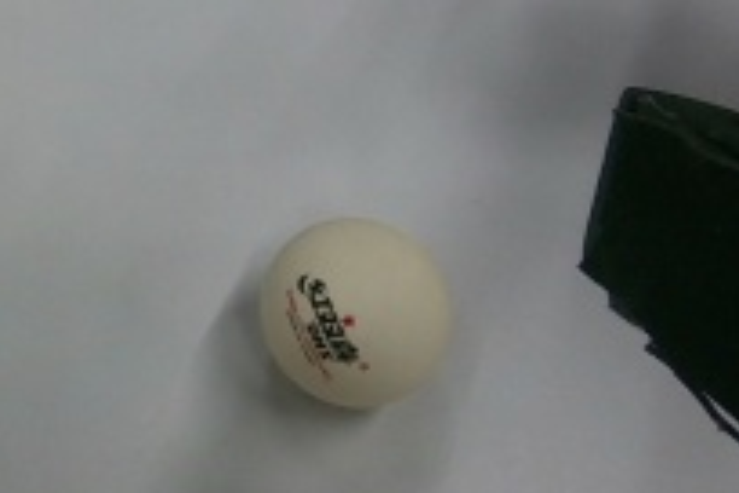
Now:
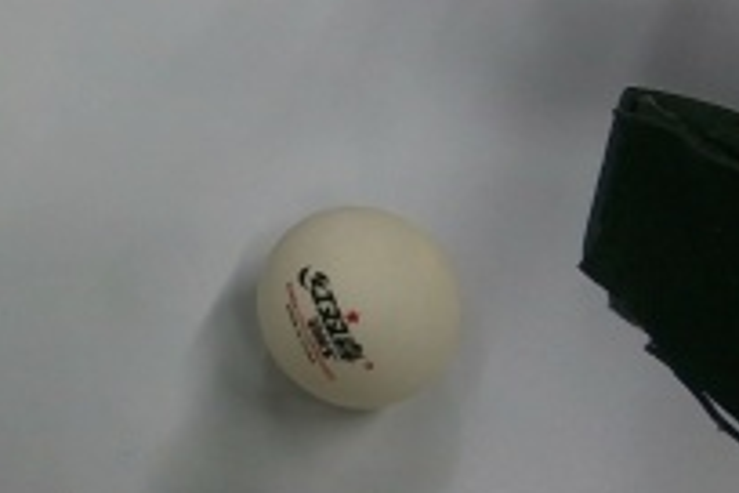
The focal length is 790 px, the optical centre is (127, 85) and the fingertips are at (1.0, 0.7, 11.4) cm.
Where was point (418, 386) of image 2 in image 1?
[412, 386]
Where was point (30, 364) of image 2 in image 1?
[40, 369]
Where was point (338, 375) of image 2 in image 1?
[336, 376]
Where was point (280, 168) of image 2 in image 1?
[282, 183]
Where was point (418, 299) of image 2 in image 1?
[411, 304]
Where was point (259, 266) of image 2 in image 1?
[261, 275]
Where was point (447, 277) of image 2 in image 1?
[438, 283]
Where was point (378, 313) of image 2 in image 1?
[373, 317]
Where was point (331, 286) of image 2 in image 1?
[328, 292]
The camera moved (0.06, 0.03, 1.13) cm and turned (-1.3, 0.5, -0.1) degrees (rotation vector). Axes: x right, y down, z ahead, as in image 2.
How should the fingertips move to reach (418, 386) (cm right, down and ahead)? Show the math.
Match in image 1: (412, 386)
Lens distortion: small
Without the rotation = (412, 386) rotated by (1.3, -0.5, 0.1) degrees = (401, 365)
Shift in y = 365 - 386 = -21 px
Pixels from centre = 365 - 85 = 280 px
Depth = (focal length * move down - pixels from centre * move ahead) / shift = (790 * 0.03 - 280 * 1.13) / (-21) = (23.7 - 316.4) / (-21) = -292.7 / (-21) = 13.9 cm
Right of the camera = (x - centre x) * depth / focal length = (418 - 127) * 13.9 / 790 = 5.1 cm
Down from the camera = (y - centre y) * depth / focal length = (386 - 85) * 13.9 / 790 = 5.3 cm
From the fingertips = (right, down, depth) - fingertips = (5.1, 5.3, 13.9) - (1.0, 0.7, 11.4) = (4.1, 4.6, 2.5) cm
If I closed now, would that point be between the fingertips? no
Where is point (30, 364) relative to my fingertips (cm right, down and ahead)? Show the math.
Match in image 1: (40, 369)
Lens distortion: small
Without the rotation = (40, 369) rotated by (1.3, -0.5, 0.1) degrees = (33, 349)
Shift in y = 349 - 364 = -15 px
Pixels from centre = 349 - 85 = 264 px
Depth = (focal length * move down - pixels from centre * move ahead) / shift = (790 * 0.03 - 264 * 1.13) / (-15) = (23.7 - 298.32) / (-15) = -274.62 / (-15) = 18.3 cm
Right of the camera = (x - centre x) * depth / focal length = (30 - 127) * 18.3 / 790 = -2.2 cm
Down from the camera = (y - centre y) * depth / focal length = (364 - 85) * 18.3 / 790 = 6.5 cm
From the fingertips = (right, down, depth) - fingertips = (-2.2, 6.5, 18.3) - (1.0, 0.7, 11.4) = (-3.2, 5.8, 6.9) cm
If I closed now, would that point be between the fingertips? no
